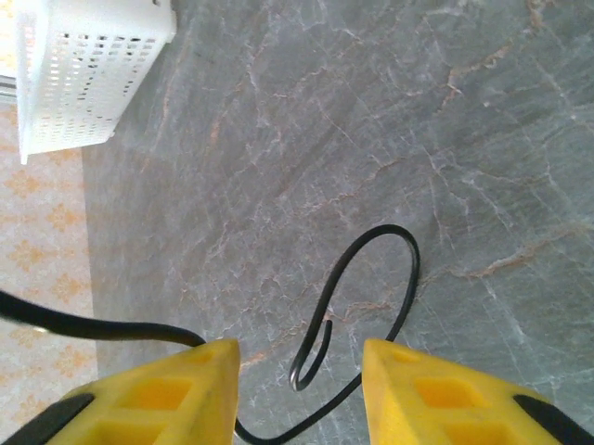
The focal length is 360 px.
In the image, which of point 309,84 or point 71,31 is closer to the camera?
point 309,84

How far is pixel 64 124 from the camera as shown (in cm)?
41.4

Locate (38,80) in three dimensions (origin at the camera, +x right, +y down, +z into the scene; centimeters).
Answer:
(-22.1, -11.7, 30.2)

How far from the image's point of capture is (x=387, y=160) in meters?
0.159

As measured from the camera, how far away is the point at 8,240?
2.217ft

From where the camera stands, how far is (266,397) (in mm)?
237

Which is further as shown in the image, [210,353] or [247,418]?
[247,418]

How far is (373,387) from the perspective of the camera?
8.1 centimetres

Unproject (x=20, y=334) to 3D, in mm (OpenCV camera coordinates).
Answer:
(-513, 210, 658)

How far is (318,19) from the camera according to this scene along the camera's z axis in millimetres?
190

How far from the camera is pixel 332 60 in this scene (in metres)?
0.183

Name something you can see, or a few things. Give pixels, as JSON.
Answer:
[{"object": "black cable", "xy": [415, 264]}]

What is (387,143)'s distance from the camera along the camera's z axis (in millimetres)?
159

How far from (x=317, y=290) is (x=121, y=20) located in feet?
0.881

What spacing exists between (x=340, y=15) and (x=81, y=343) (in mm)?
783

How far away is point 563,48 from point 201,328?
0.297 m

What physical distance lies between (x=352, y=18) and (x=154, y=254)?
1.053 feet

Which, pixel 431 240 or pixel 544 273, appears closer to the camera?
pixel 544 273
